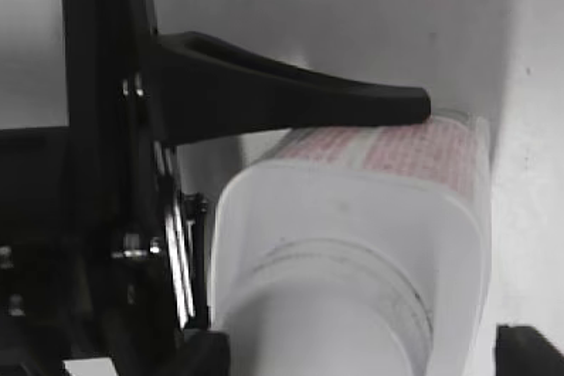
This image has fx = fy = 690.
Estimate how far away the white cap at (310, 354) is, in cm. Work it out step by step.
True size ≈ 3.4 cm
Edges: (232, 367), (429, 336)
Size in pixels = sqrt((429 - 232)^2 + (367 - 336)^2) = 199 px
Distance = focal length * true size / size in pixels = 690 * 3.4 / 199 = 11.8 cm
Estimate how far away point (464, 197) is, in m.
0.13
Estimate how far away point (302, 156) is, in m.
0.14
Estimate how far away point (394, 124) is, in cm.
16.7
